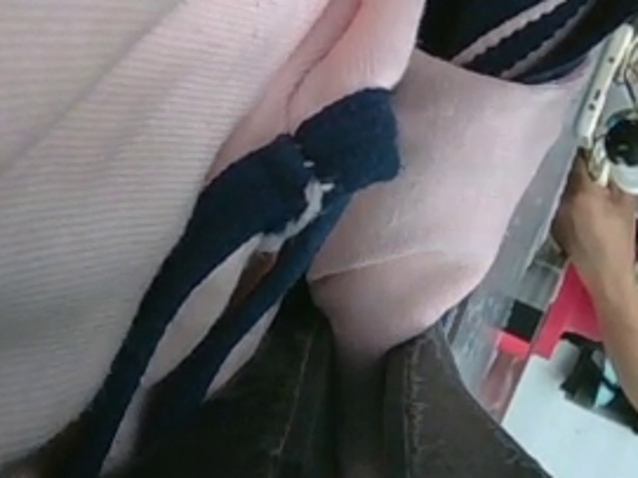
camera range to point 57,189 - 7.7 cm
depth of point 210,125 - 9.0 cm
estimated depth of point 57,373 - 8.7 cm
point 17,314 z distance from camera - 8.0 cm
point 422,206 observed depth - 11.5 cm
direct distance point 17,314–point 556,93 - 6.2 cm
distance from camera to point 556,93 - 11.1 cm
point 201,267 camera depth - 9.7 cm
